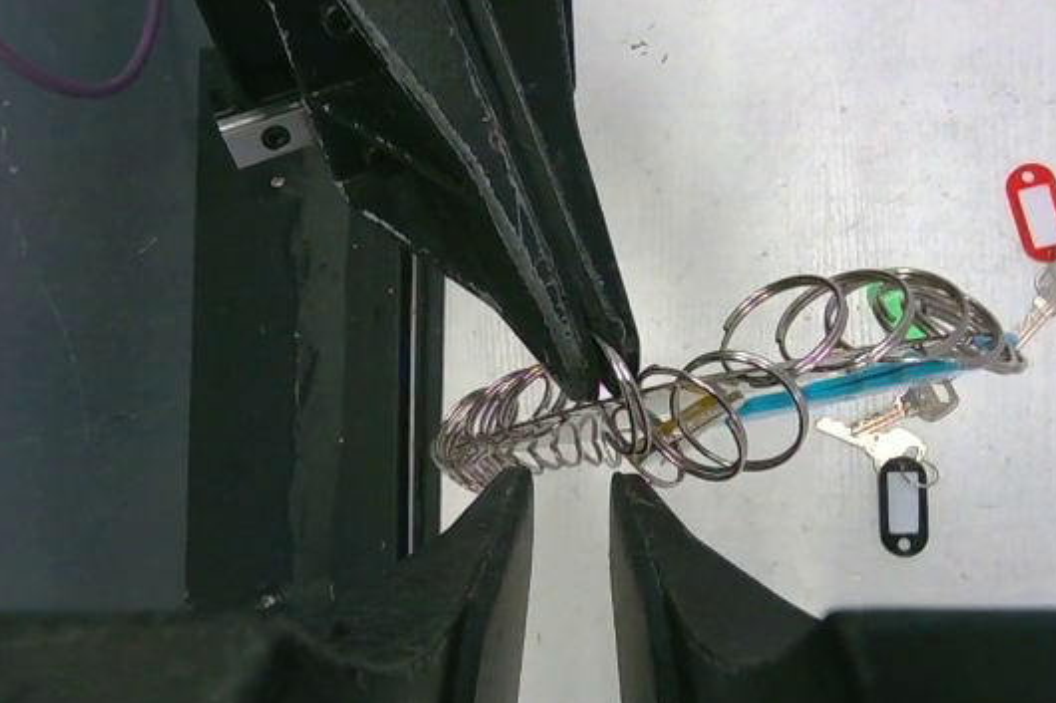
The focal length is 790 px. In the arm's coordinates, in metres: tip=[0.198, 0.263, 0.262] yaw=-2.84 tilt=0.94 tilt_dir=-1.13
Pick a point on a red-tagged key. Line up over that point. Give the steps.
Red-tagged key: pixel (1035, 196)
Spot straight below the gripper: (673, 457)
Gap right in the picture: about 0.176 m
Gap up in the picture: about 0.128 m
Picture right, in the arm's axes = (cos(yaw), sin(yaw)) = (cos(-2.84), sin(-2.84)) = (-0.955, -0.297)
Picture up, in the arm's axes = (-sin(yaw), cos(yaw)) = (0.297, -0.955)
Move = gap right * picture right + gap up * picture up = 0.176 * (-0.955, -0.297) + 0.128 * (0.297, -0.955) = (-0.130, -0.175) m
Goal = tip + move = (0.198, 0.263) + (-0.130, -0.175) = (0.068, 0.088) m
Length of the move = sqrt((-0.130)^2 + (-0.175)^2) = 0.218 m
Lined up before moving (within 0.02 m)? 0.218 >= 0.02, so no
